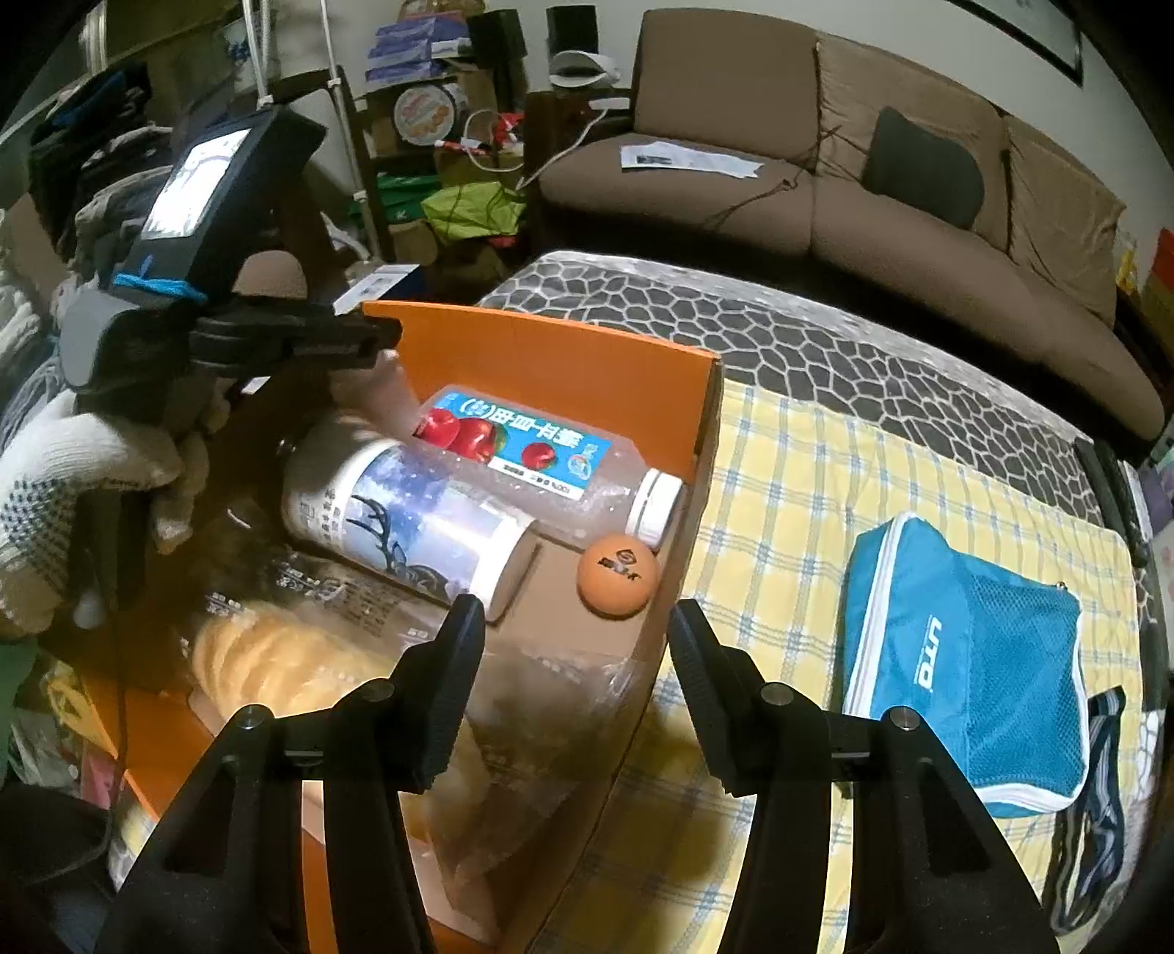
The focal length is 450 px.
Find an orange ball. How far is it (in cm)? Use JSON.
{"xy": [617, 577], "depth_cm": 20.0}
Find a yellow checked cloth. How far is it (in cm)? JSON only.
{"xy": [793, 500], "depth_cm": 25.9}
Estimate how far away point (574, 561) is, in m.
0.241
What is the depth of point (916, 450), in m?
0.281
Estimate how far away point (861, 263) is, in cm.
67.5
